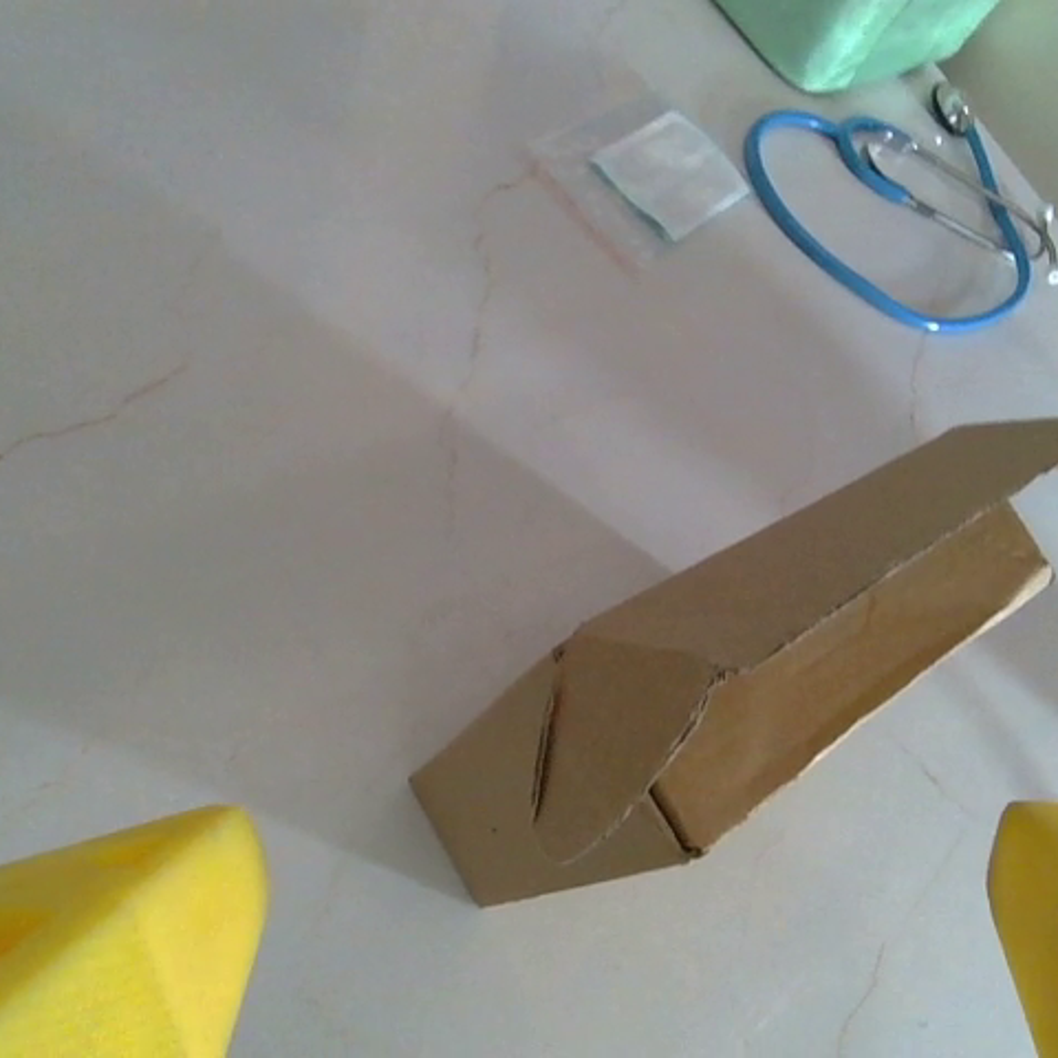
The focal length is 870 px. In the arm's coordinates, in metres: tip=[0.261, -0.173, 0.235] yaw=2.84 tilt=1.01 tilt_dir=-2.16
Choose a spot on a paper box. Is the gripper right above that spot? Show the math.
Paper box: pixel (691, 699)
Where the gripper would land: (339, 946)
Gap right in the picture ~ 0.030 m
Gap up in the picture ~ 0.031 m
Picture right, in the arm's axes = (cos(yaw), sin(yaw)) = (cos(2.84), sin(2.84)) = (-0.955, 0.297)
Picture up, in the arm's axes = (-sin(yaw), cos(yaw)) = (-0.297, -0.955)
Move = gap right * picture right + gap up * picture up = 0.030 * (-0.955, 0.297) + 0.031 * (-0.297, -0.955) = (-0.038, -0.021) m
Goal = tip + move = (0.261, -0.173) + (-0.038, -0.021) = (0.223, -0.194) m
Length of the move = sqrt((-0.038)**2 + (-0.021)**2) = 0.043 m
Lined up (within 0.02 m)? 0.043 >= 0.02, so no
